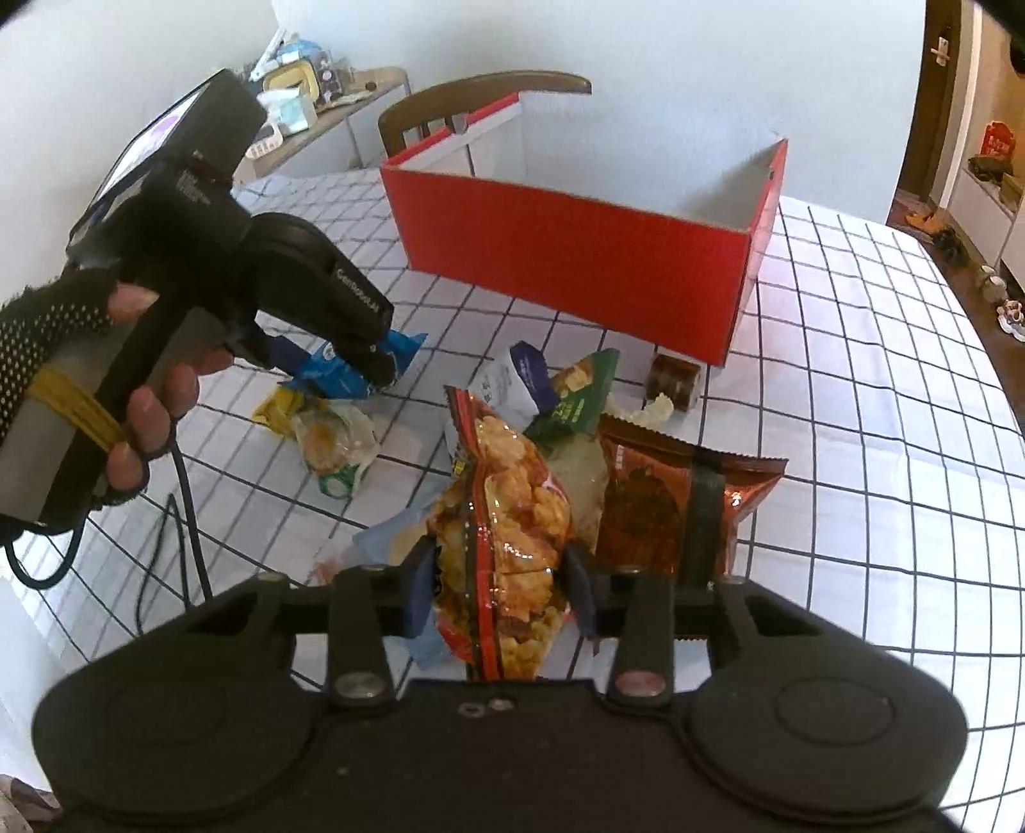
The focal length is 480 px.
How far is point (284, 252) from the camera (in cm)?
15.7
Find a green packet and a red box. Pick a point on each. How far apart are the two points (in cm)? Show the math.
Green packet: pixel (582, 386), depth ≈ 22.7 cm
Red box: pixel (624, 215), depth ≈ 23.0 cm
Gap in the image plane ≈ 9.8 cm
Depth gap = 23.0 - 22.7 = 0.3 cm
Distance = sqrt(gap in the image plane^2 + depth gap^2) = sqrt(9.8^2 + 0.3^2) = 9.8 cm
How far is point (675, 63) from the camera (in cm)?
77.0
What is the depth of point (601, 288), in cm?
29.0
